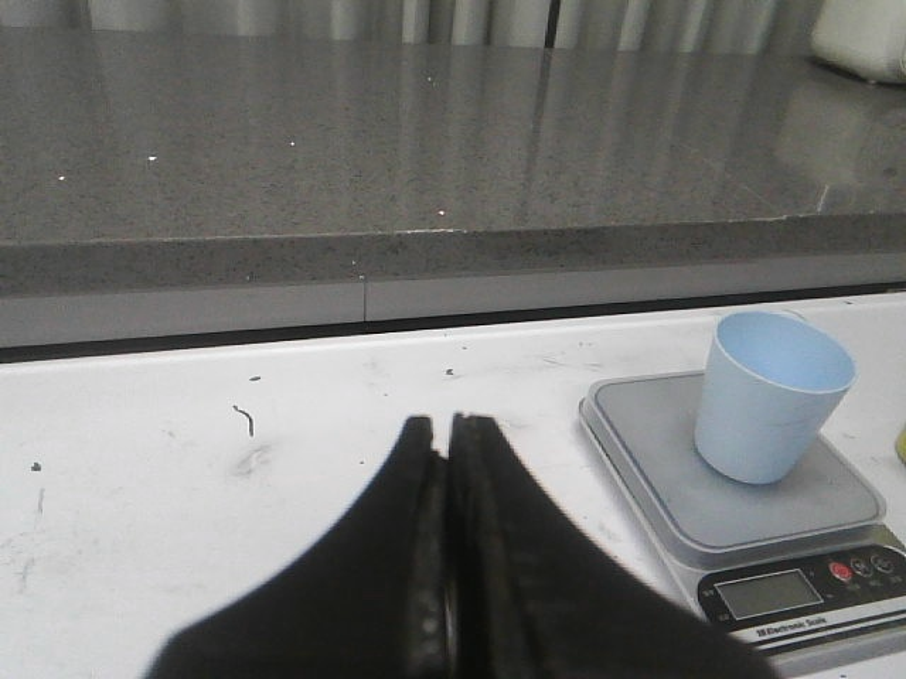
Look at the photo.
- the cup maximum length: 10 centimeters
